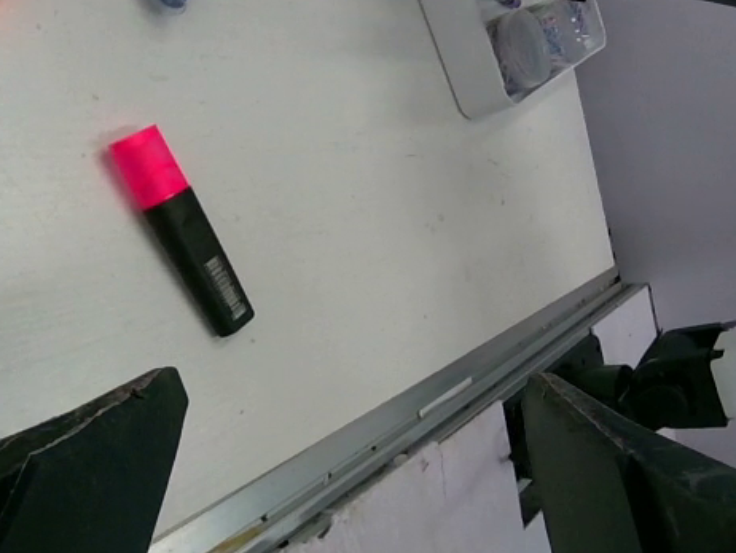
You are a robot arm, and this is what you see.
what is distance of point column 601, row 94 to the camera
Give it in metres. -> ~0.766 meters.
Give me the difference in range between point column 395, row 332 and point column 300, row 488, the first being farther. Give it in metres. -> ~0.076 meters.
Which of these two is further from the camera: point column 356, row 171, point column 163, row 289? -> Point column 356, row 171.
What distance is point column 532, row 104 from the camera at (metres)? -> ~0.622 meters.
Point column 440, row 447 is how far from the camera (metres)? -> ~0.437 meters.
Based on this photo, what's the distance between point column 163, row 289 and point column 356, row 171 (metres)? -> ~0.164 meters.
